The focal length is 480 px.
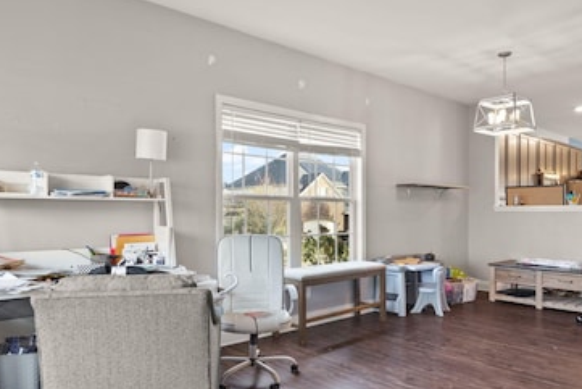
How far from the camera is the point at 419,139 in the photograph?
6.41m

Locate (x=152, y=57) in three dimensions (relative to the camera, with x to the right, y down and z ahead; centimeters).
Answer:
(-108, -108, 399)

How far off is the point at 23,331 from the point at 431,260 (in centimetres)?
447

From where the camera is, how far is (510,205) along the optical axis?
22.2ft

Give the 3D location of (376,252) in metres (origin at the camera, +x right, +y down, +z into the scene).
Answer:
(1.04, 0.71, 5.70)

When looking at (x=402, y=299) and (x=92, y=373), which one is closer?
(x=92, y=373)

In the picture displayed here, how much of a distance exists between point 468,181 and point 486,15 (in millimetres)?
3593

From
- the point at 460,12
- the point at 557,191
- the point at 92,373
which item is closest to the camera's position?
the point at 92,373

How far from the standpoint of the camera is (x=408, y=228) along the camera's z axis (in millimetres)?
6144

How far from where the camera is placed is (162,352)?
2225 millimetres

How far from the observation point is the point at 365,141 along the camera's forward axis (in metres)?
5.61

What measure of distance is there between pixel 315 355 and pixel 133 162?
6.99ft

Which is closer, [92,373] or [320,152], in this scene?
[92,373]

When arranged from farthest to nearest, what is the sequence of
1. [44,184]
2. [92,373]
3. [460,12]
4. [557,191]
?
[557,191] > [460,12] > [44,184] > [92,373]

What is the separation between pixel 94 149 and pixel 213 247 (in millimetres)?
1237

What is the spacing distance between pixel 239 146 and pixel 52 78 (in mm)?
1600

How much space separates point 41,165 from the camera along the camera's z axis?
3.43 m

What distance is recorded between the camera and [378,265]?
5.12m

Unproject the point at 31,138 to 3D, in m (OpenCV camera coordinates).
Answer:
(-1.73, -0.37, 3.41)

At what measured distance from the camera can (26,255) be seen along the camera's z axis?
3272mm

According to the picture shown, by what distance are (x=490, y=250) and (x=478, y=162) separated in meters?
1.34

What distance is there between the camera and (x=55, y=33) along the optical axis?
3556 mm
